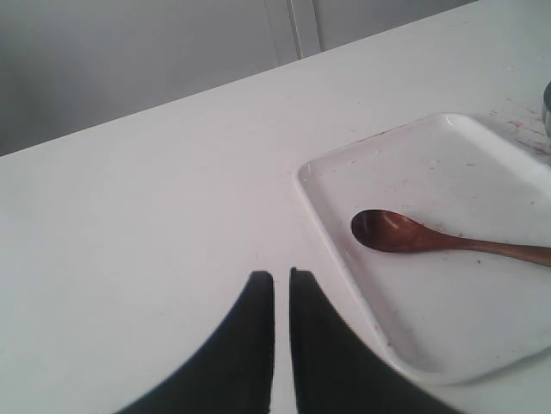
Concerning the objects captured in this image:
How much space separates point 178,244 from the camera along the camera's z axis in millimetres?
456

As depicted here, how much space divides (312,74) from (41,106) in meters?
0.554

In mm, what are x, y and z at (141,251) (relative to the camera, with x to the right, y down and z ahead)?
(-144, 69, 462)

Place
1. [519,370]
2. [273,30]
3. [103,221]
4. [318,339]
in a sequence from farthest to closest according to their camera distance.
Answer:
[273,30] → [103,221] → [519,370] → [318,339]

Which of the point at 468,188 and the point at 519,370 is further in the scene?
the point at 468,188

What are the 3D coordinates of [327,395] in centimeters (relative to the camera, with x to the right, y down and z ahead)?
(0.8, 2.9, 6.1)

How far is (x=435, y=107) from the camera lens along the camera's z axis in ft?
1.746

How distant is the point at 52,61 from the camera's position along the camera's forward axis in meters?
0.793

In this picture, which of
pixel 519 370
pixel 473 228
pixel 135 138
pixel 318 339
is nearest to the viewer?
pixel 318 339

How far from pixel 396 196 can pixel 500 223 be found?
0.097m

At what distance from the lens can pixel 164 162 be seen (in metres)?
0.576

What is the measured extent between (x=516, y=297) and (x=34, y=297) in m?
0.460

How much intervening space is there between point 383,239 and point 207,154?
273mm

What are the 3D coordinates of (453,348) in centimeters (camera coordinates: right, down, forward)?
(13.7, 12.3, 32.7)

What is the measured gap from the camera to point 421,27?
707 mm

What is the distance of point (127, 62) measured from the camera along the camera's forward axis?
0.825 metres

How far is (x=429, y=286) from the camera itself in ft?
1.190

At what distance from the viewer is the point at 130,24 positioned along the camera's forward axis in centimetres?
77.4

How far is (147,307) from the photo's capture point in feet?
1.339

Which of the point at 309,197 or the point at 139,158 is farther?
the point at 139,158

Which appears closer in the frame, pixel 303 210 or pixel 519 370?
pixel 519 370

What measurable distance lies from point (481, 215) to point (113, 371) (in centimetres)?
36.2

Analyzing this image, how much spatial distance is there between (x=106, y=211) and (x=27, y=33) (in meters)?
0.435
